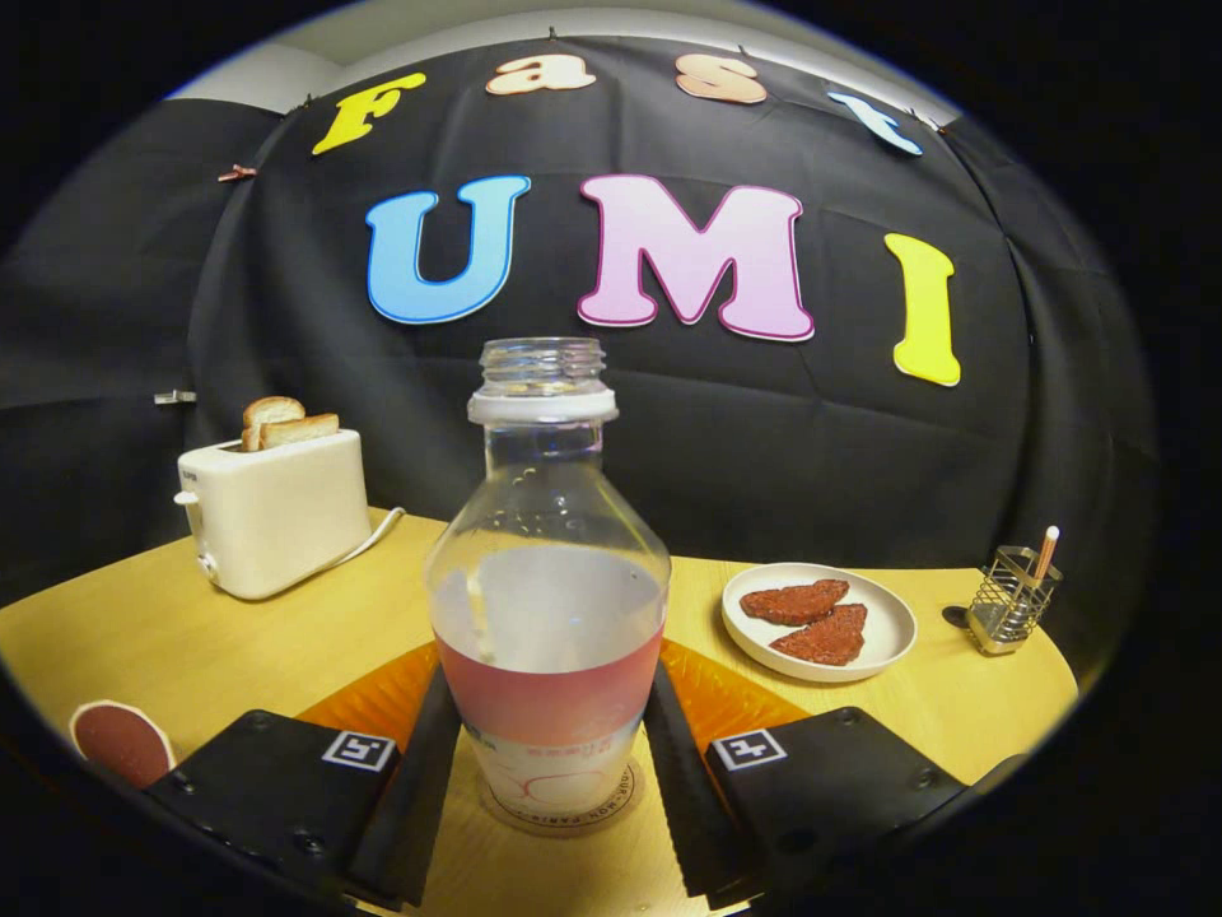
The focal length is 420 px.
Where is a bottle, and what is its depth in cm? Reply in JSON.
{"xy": [545, 568], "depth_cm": 8.4}
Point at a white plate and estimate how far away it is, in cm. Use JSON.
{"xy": [890, 622], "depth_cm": 26.9}
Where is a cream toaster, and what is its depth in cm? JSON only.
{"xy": [274, 501], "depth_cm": 36.7}
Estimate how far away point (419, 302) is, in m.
0.634
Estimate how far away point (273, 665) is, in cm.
24.8
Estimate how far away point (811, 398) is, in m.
0.524
